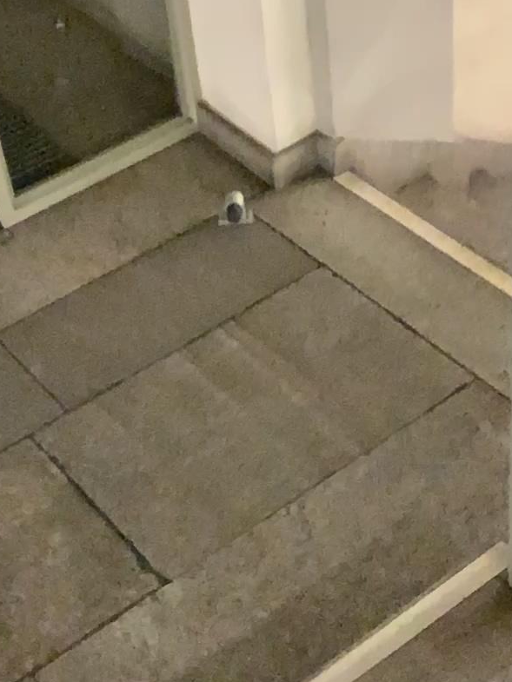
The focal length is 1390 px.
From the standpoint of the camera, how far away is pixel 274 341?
130 inches

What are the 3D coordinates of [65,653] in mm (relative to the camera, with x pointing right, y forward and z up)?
(-369, 2724, -605)

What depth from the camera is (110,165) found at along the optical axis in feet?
12.6

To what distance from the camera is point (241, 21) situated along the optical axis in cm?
360

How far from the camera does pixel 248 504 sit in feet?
9.66

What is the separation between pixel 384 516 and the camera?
2885 mm

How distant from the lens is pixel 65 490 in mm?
3025

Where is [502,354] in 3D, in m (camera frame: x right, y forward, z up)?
(0.55, 3.12, -0.03)

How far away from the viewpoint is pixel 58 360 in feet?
10.9

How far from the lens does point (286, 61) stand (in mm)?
3544

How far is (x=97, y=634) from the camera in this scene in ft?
9.02
